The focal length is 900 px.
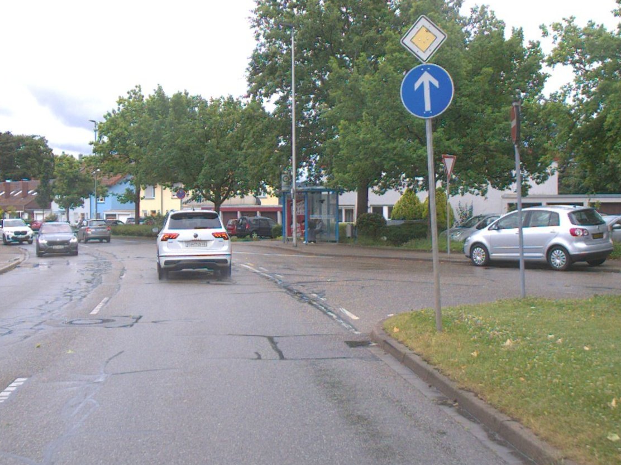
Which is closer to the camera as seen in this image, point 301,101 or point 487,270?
point 487,270

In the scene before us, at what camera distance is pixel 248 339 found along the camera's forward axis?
1084cm

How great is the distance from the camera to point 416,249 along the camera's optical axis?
107 ft

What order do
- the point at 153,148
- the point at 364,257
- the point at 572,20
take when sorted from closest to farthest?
the point at 572,20 → the point at 364,257 → the point at 153,148

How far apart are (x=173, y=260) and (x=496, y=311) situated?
10247 mm

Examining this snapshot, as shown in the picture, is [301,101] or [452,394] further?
[301,101]

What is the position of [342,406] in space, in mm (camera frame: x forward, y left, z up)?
(7209, -242, -1312)

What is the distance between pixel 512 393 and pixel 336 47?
33020 mm

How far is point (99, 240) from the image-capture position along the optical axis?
2169 inches

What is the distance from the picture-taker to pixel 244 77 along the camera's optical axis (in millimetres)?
43751

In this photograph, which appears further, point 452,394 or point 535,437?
point 452,394

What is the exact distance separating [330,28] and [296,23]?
1706mm

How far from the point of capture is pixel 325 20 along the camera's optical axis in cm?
3920

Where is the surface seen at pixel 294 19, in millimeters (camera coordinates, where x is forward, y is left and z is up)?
(43631, 782, 9894)

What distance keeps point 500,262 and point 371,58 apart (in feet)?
49.3

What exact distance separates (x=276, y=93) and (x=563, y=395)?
39.8 meters

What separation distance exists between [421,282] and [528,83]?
23.9 meters

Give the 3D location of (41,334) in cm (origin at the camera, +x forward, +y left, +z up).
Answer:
(1166, 354, -128)

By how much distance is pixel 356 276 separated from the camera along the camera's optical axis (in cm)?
2177

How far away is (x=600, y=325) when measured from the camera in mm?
10616

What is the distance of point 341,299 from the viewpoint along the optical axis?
629 inches

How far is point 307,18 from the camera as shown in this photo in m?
40.6

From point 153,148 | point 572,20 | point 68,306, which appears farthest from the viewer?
point 153,148
